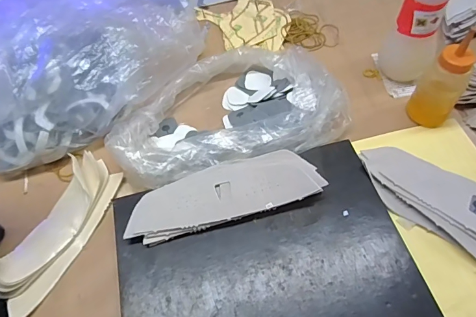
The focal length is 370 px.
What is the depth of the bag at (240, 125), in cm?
51.3
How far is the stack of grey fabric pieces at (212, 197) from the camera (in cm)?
42.7
